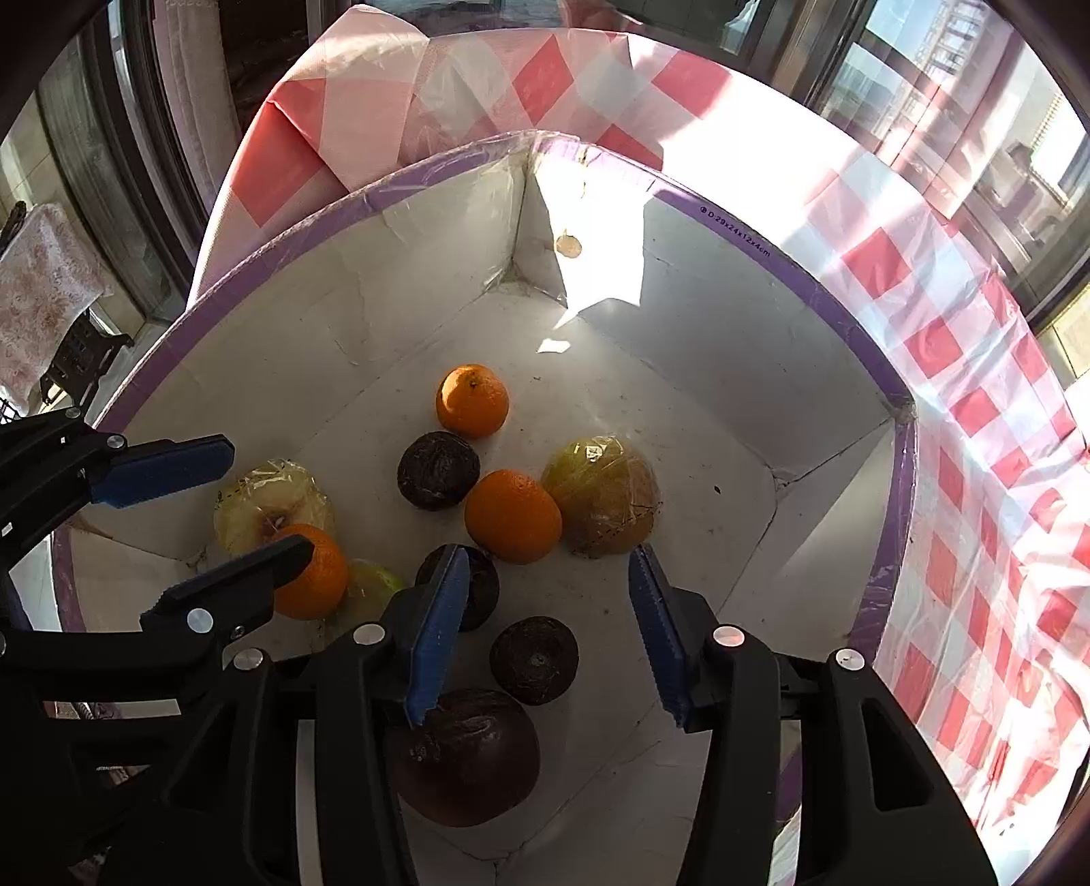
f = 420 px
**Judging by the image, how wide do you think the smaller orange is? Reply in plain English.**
Roughly 0.039 m.

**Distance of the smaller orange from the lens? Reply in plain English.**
Close to 0.209 m.

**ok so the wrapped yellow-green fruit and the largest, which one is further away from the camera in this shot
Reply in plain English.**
It's the wrapped yellow-green fruit.

